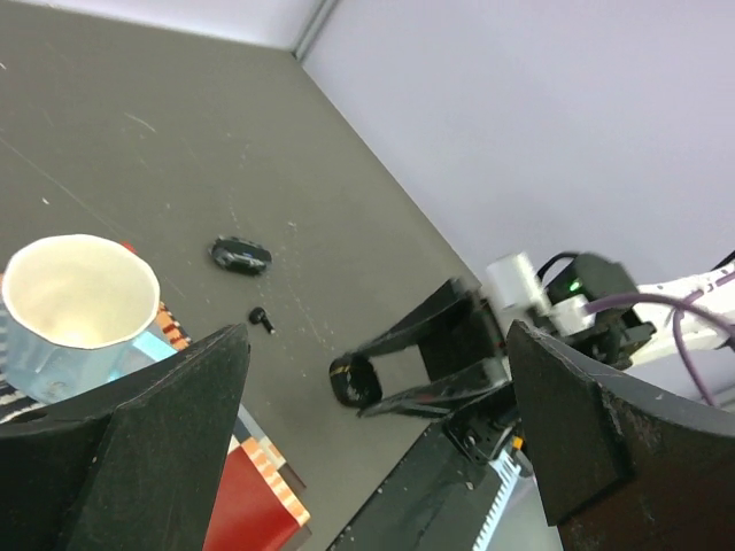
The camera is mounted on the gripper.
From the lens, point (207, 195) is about 21.3 in away.
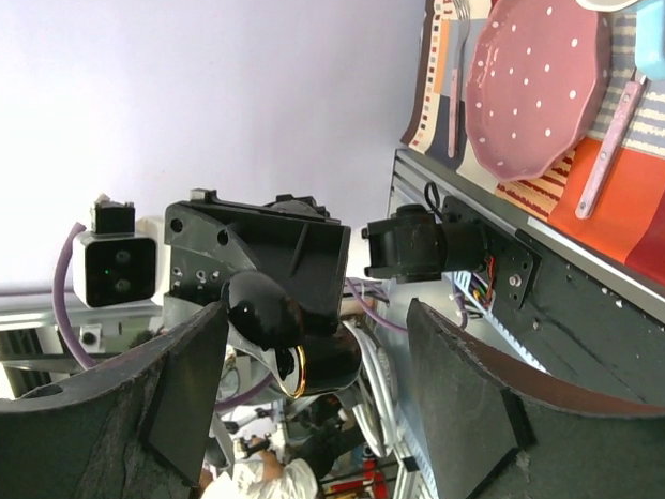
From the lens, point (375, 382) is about 30.6 in away.
